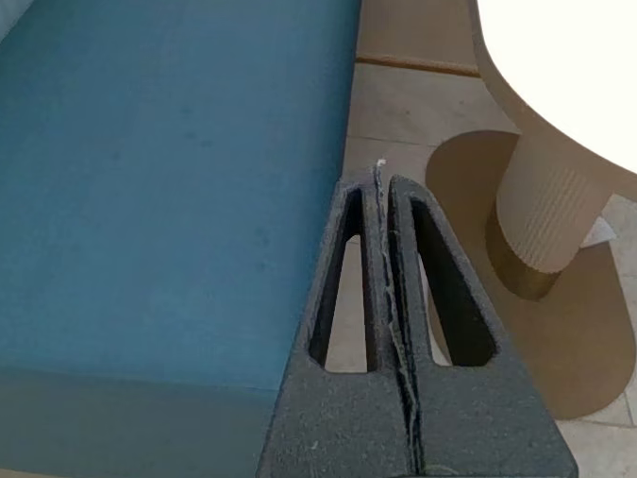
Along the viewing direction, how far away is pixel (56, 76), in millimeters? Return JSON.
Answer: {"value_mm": 774}
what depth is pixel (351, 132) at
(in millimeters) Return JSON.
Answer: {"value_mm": 1486}
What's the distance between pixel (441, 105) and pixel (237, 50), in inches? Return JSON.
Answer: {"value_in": 33.9}
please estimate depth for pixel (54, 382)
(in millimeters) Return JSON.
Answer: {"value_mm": 533}
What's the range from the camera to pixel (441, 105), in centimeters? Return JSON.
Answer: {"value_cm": 158.3}
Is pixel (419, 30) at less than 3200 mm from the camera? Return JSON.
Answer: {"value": true}
